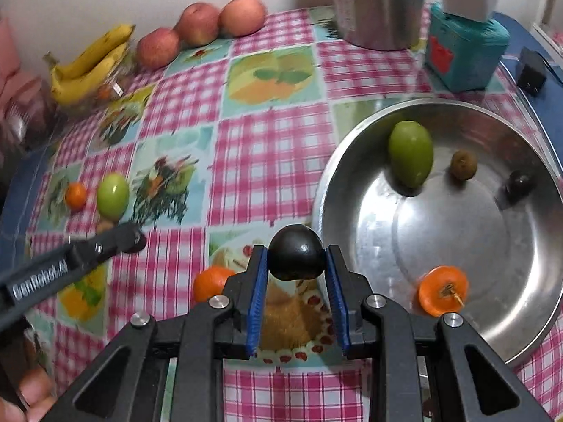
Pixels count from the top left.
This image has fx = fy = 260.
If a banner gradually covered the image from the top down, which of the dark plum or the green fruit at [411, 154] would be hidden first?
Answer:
the green fruit
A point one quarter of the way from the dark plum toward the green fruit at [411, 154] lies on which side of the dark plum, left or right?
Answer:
right
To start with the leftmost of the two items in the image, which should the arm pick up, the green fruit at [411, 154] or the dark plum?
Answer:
the dark plum
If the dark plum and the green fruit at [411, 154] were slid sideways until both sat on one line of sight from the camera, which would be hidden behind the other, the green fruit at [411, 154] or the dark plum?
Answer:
the green fruit
